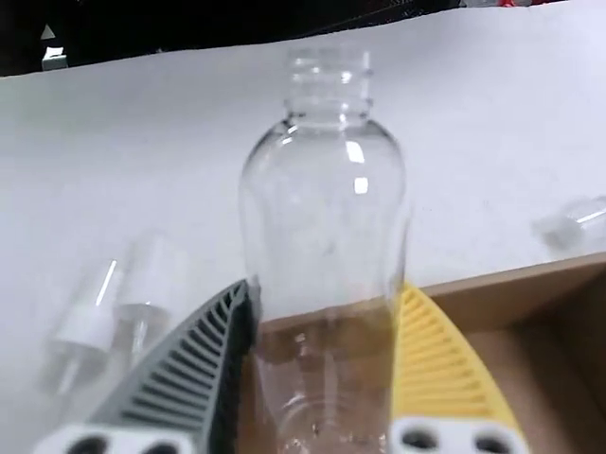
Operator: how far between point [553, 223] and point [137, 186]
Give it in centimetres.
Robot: 25.0 cm
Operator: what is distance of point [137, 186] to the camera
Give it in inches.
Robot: 10.4 in
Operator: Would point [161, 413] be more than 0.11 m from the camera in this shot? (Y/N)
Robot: N
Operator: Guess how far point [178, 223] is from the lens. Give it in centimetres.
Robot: 24.7 cm
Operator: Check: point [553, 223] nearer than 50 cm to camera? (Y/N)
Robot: Y
